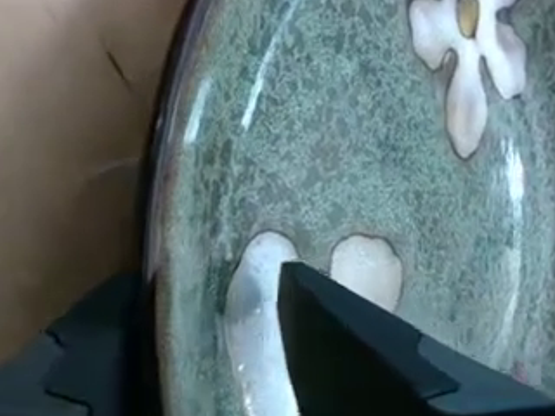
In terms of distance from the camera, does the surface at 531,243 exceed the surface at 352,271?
Yes

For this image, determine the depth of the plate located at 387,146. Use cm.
14.4 centimetres

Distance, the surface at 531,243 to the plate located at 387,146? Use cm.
8.0 centimetres

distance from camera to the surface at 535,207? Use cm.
19.8 centimetres

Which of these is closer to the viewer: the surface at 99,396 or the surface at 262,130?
The surface at 99,396

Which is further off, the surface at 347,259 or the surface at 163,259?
The surface at 347,259

